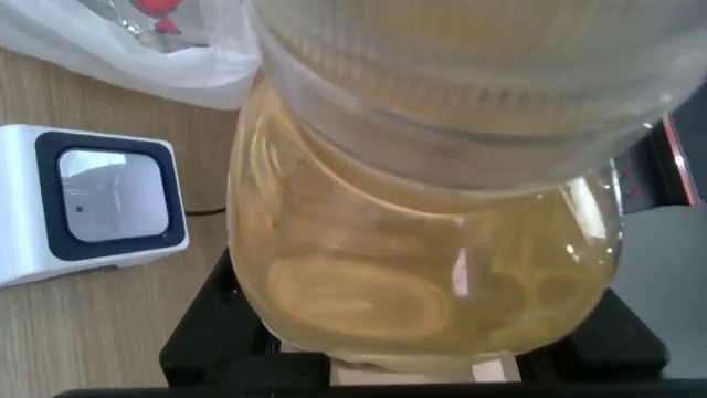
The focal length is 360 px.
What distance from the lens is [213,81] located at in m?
0.36

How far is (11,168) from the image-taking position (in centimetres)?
22.2

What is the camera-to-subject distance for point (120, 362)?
0.30 metres

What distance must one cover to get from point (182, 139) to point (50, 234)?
0.21 metres

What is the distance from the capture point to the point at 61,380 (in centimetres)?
25.7

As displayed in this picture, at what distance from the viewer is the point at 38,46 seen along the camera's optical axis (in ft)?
0.89

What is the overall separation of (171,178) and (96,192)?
0.201 ft

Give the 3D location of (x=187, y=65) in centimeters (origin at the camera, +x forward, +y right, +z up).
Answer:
(33.0, -15.3, 12.2)

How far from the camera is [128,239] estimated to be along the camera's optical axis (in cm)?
26.8

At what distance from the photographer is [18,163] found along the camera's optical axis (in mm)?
223

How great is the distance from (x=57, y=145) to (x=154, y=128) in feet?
0.49

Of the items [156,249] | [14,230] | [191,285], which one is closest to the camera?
[14,230]

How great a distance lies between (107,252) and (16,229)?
0.05 m

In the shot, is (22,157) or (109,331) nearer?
(22,157)

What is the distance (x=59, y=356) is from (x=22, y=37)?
23.5 cm

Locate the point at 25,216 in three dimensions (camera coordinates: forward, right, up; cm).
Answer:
(21.8, -20.0, -1.1)

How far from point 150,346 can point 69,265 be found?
0.12 m

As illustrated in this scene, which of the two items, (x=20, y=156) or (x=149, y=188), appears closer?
(x=20, y=156)

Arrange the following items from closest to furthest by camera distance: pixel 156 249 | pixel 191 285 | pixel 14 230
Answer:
pixel 14 230 → pixel 156 249 → pixel 191 285

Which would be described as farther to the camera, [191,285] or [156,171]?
[191,285]

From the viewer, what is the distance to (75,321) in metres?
0.27

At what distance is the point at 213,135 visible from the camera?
464mm

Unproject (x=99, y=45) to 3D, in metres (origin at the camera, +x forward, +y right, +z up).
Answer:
(0.270, -0.192, 0.115)
